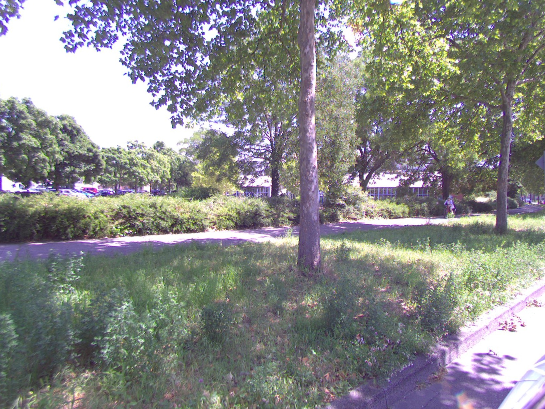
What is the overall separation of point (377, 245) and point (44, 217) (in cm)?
939

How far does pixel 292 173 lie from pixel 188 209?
43.9 feet

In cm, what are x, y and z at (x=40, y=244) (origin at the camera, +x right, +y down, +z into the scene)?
(-629, 104, 911)

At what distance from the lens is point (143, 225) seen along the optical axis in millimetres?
11269

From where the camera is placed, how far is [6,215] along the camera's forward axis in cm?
917

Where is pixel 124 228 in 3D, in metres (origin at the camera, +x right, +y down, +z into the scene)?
(-4.85, 0.75, 11.05)

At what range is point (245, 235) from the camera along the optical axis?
1195 centimetres

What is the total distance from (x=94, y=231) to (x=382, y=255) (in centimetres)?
849

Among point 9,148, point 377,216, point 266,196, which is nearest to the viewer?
point 266,196

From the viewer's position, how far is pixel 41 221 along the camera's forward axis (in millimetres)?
9583

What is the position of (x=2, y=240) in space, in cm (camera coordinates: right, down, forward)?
(-740, 95, 920)

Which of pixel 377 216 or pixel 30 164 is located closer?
pixel 377 216

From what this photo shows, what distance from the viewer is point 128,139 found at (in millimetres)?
63570

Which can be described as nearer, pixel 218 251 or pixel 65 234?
pixel 218 251

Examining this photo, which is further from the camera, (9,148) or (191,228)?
(9,148)

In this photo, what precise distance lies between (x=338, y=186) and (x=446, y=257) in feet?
33.5

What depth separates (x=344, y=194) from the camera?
2059 cm

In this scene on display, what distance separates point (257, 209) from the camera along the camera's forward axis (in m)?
14.5

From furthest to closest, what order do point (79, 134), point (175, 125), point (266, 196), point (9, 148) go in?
1. point (79, 134)
2. point (9, 148)
3. point (266, 196)
4. point (175, 125)

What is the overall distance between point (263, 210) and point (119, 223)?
19.1ft

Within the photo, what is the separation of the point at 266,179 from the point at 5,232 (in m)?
17.0

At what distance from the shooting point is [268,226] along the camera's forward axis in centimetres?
1502

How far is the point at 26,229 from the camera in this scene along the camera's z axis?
30.5 ft
